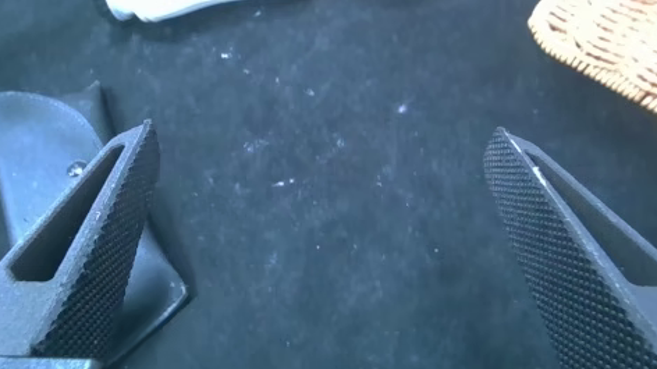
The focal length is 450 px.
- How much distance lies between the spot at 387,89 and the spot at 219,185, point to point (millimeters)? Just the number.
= 105
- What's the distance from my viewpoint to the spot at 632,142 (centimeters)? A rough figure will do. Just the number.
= 21
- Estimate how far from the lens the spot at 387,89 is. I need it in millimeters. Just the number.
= 248
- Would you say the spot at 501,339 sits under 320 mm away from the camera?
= yes
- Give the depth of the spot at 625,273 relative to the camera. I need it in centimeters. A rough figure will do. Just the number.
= 9
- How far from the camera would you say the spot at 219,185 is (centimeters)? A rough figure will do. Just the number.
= 24
